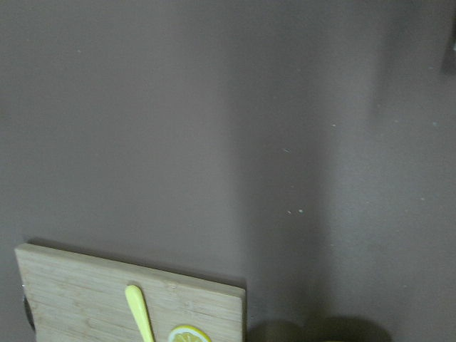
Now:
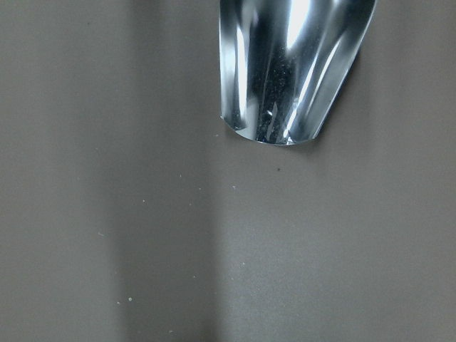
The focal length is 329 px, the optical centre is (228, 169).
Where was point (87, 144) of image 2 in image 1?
[289, 63]
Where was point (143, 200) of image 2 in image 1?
[333, 124]
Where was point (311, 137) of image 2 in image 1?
out of view
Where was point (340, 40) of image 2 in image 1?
out of view
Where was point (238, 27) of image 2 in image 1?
out of view
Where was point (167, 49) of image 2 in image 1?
out of view
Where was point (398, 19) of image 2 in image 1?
out of view
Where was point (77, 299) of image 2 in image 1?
[252, 203]
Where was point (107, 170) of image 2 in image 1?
[304, 91]
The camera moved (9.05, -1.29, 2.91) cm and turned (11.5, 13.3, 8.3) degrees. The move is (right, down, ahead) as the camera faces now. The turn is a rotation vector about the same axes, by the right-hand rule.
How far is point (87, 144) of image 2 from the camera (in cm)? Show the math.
Same point in image 1: (289, 63)
Lens distortion: small
Corrected for the turn = (289, 63) rotated by (-11.5, -13.3, -8.3) degrees = (201, 131)
Shift in x = 201 - 87 = 114 px
Pixels from centre = 201 - 228 = -27 px
Depth = (focal length * move right - pixels from centre * move ahead) / shift = (329 * 9.05 - (-27) * 2.91) / 114 = (2977.45 - (-78.57)) / 114 = 3056.02 / 114 = 26.8 cm
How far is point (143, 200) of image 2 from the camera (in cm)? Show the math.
Same point in image 1: (333, 124)
Lens distortion: small
Corrected for the turn = (333, 124) rotated by (-11.5, -13.3, -8.3) degrees = (250, 182)
Shift in x = 250 - 143 = 107 px
Pixels from centre = 250 - 228 = 22 px
Depth = (focal length * move right - pixels from centre * move ahead) / shift = (329 * 9.05 - 22 * 2.91) / 107 = (2977.45 - 64.02) / 107 = 2913.43 / 107 = 27.2 cm
